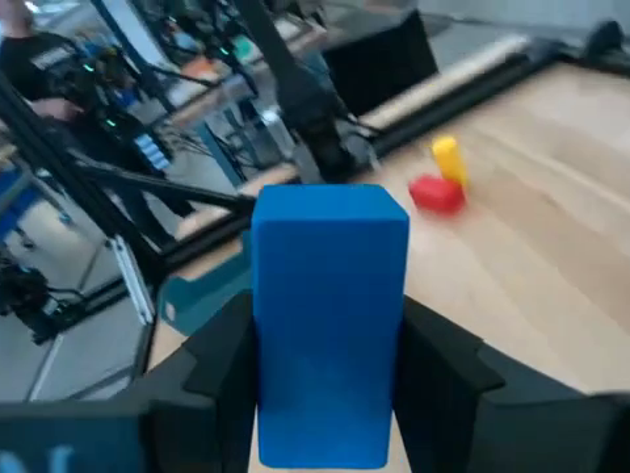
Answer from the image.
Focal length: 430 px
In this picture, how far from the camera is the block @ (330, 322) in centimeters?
approximately 8 cm
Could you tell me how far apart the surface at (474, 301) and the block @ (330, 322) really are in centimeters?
approximately 35 cm
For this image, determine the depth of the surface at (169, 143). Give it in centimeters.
approximately 194 cm
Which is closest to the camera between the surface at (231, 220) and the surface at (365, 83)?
the surface at (231, 220)
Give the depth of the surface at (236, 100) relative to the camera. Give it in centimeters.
approximately 180 cm
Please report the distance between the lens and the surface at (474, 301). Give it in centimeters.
approximately 40 cm
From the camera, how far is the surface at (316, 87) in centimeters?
approximately 64 cm
